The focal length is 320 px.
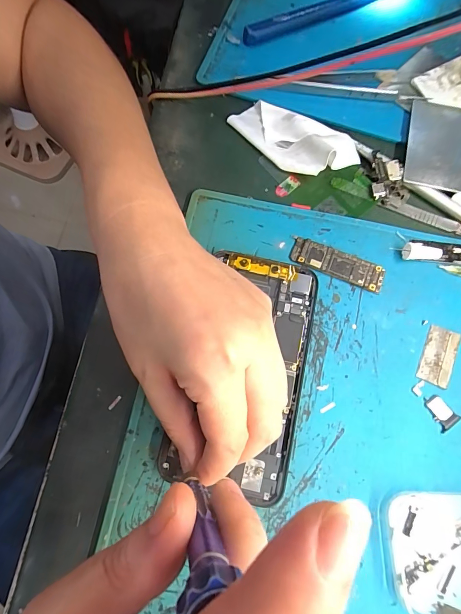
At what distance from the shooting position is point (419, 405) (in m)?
0.209

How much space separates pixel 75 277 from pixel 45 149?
91.4 centimetres

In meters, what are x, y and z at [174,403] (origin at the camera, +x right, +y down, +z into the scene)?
(-0.029, 0.049, 0.158)

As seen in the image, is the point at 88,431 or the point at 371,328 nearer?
the point at 88,431

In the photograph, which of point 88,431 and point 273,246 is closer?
point 88,431

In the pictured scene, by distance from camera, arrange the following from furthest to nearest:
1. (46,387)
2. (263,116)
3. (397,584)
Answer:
1. (46,387)
2. (263,116)
3. (397,584)

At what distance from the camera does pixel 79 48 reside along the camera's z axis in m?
0.214

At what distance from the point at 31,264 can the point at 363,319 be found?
37.6 cm

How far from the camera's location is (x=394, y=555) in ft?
0.593

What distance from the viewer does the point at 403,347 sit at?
0.221 m

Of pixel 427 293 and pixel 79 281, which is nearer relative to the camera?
pixel 427 293

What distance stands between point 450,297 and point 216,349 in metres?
0.188

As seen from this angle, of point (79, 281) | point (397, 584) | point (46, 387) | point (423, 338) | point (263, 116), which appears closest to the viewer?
point (397, 584)

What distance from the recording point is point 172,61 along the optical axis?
286 millimetres

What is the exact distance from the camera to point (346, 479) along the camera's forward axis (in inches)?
7.58

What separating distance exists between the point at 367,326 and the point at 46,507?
229 millimetres

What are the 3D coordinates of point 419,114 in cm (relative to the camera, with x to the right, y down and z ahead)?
(14.5, -14.9, 27.5)

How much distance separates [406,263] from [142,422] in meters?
0.207

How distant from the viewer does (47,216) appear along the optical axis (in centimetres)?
107.1

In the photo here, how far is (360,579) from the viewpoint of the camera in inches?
6.94

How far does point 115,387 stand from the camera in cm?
19.9

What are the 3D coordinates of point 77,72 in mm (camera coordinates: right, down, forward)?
(-98, -146, 205)

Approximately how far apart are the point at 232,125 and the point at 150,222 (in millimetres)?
153
